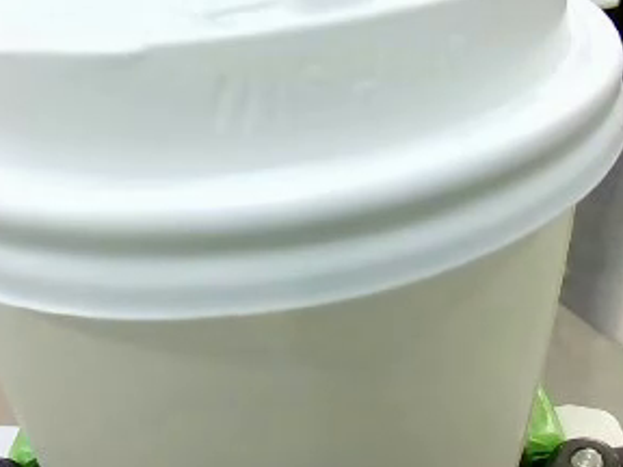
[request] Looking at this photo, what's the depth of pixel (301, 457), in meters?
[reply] 0.081 m.
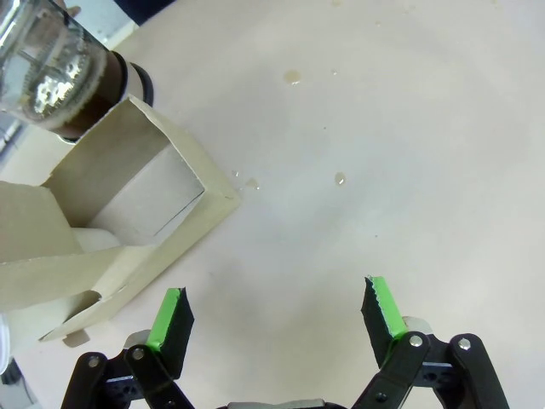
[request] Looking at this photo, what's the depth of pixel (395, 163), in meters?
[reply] 0.232 m.
